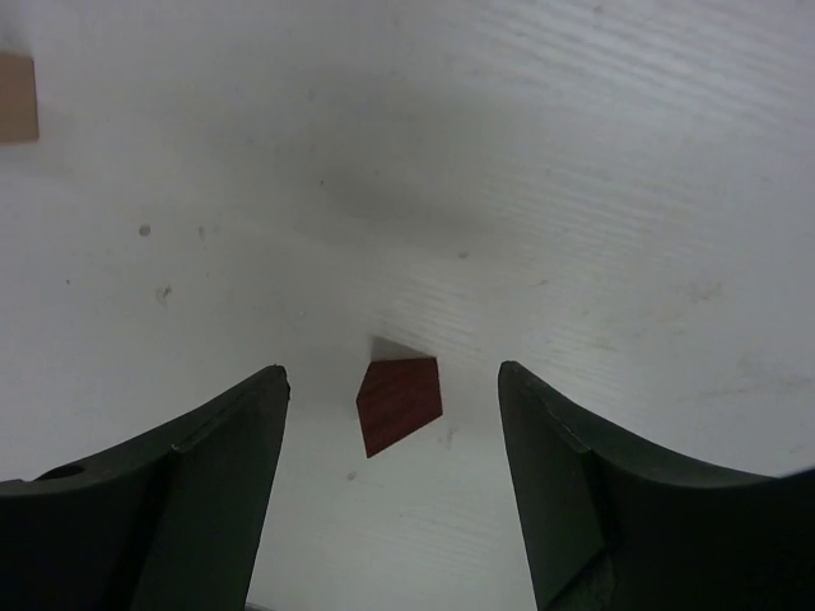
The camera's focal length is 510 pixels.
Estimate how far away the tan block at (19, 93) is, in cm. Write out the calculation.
Real size ~ 3.0 cm
Opposite edges: (19, 55), (19, 143)
Apparent size = 143 - 55 = 88 px
Depth = focal length * real size / apparent size = 510 * 3.0 / 88 = 17.4 cm
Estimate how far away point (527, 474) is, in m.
0.113
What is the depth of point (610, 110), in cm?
16.7
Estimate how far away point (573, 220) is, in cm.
18.3
